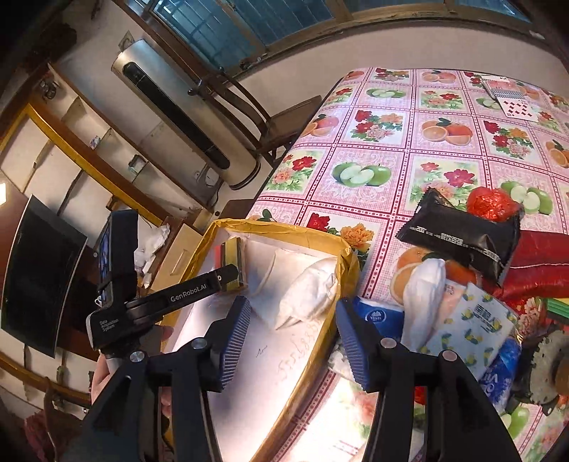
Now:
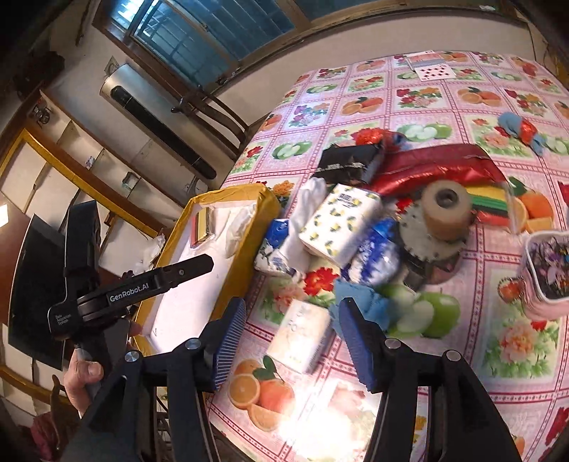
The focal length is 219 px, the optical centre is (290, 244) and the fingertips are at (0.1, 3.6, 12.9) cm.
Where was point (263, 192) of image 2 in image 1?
[346, 255]
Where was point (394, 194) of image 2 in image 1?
[517, 298]
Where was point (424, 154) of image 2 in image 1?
[546, 244]
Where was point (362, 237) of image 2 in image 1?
[489, 368]
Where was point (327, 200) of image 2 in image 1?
[459, 310]
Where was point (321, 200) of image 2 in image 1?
[441, 299]
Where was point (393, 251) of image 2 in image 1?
[511, 385]
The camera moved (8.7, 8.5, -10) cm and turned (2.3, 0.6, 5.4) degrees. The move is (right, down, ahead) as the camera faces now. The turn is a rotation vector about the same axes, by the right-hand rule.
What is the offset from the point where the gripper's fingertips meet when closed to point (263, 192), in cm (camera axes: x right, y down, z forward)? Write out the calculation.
Same point in image 1: (346, 255)
Lens distortion: small
With the camera's turn undone = (346, 255) rotated by (-2.3, -0.6, -5.4) degrees = (345, 259)
Disparity in x = 345 - 263 = 82 px
Pixels from centre = 345 - 290 = 55 px
Depth = (focal length · move right - pixels from centre · move ahead) / disparity = (219 · 8.7 - 55 · (-10)) / 82 = (1905.3 - (-550)) / 82 = 2455.3 / 82 = 29.9 cm
Right of the camera ≈ -3.8 cm
Down from the camera ≈ -7.4 cm
Offset = (right, down, depth) - fingertips = (-3.8, -7.4, 29.9) - (0.1, 3.6, 12.9) = (-3.9, -11.0, 17.0) cm
Between the fingers? no
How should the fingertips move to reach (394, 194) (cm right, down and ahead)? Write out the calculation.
Same point in image 1: (517, 298)
Lens distortion: too large to triangulate
Depth ≈ 20.7 cm
Right of the camera ≈ 10.9 cm
Down from the camera ≈ -5.3 cm
Offset = (right, down, depth) - fingertips = (10.9, -5.3, 20.7) - (0.1, 3.6, 12.9) = (10.8, -8.9, 7.8) cm
Between the fingers? no
